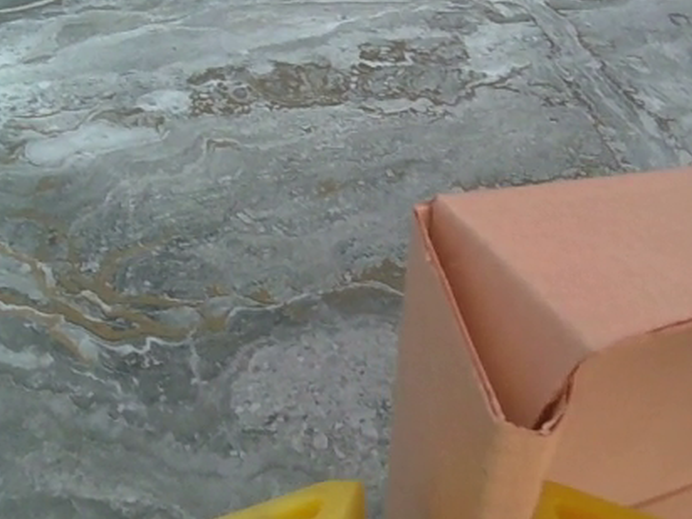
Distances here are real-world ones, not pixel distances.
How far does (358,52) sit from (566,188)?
19.4 cm

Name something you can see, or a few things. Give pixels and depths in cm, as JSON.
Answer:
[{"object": "box", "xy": [671, 251], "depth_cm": 7.8}]

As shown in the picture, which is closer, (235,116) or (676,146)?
(235,116)

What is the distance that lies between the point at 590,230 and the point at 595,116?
0.207 meters

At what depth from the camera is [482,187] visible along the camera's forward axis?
233mm

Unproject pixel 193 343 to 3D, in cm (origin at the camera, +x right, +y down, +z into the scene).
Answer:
(-4.0, 2.2, 18.1)

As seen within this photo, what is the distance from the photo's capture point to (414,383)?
0.097 m

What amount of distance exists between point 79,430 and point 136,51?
14.7cm

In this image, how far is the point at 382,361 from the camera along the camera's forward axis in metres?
0.184

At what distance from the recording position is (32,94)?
23.0 cm

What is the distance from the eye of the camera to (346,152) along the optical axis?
0.768 ft

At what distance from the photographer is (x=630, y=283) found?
0.072 meters

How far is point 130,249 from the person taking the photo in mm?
197

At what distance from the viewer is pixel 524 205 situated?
89 millimetres

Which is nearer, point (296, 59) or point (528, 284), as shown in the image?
point (528, 284)

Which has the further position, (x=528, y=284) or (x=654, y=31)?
(x=654, y=31)

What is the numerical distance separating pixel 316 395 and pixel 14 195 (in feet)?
0.352

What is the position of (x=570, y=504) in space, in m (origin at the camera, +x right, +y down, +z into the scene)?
(0.027, 0.030, 0.078)
